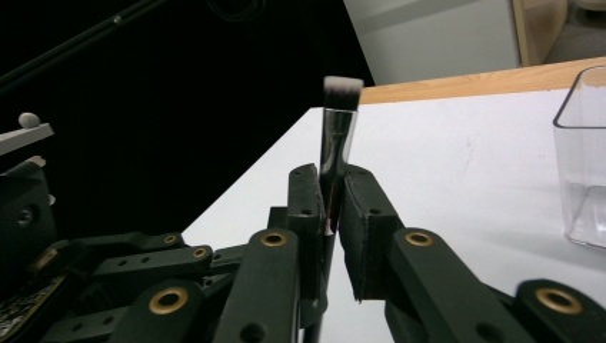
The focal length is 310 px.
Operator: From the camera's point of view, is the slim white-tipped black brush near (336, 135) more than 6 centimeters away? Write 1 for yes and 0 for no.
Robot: 1
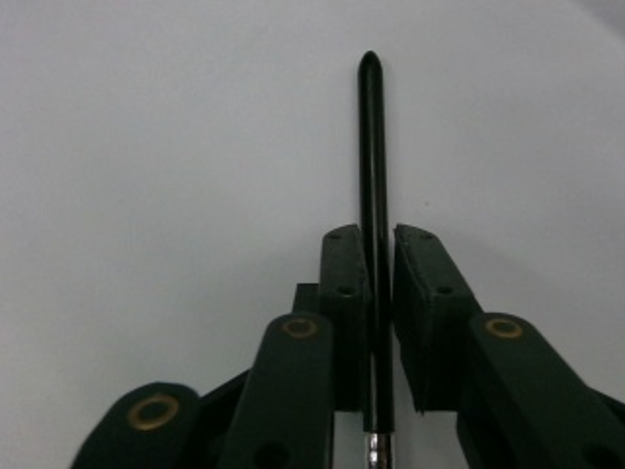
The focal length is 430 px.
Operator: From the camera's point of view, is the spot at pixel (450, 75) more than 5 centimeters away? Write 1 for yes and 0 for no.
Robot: 1
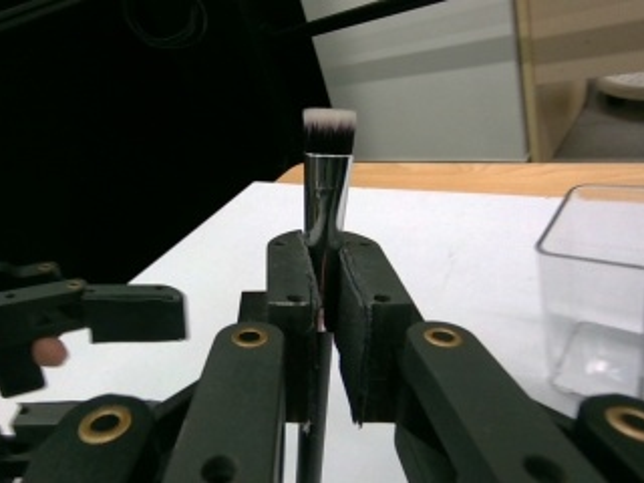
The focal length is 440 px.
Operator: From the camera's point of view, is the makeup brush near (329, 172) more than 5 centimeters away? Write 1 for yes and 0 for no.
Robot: 1
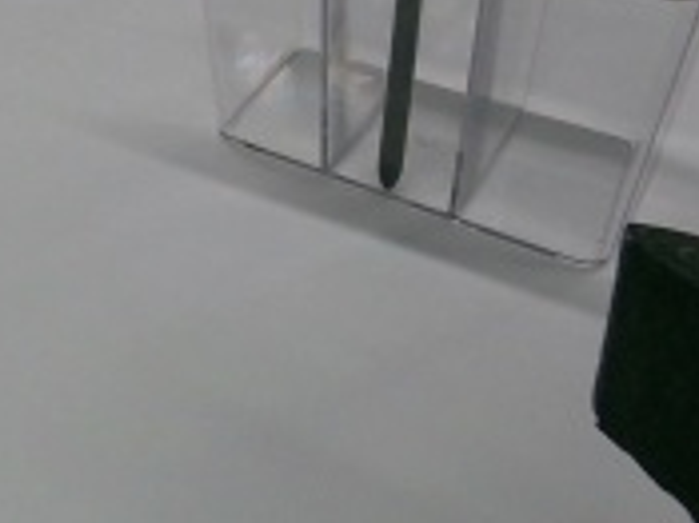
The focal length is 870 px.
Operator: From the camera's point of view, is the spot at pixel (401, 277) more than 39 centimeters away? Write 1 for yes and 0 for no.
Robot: 0
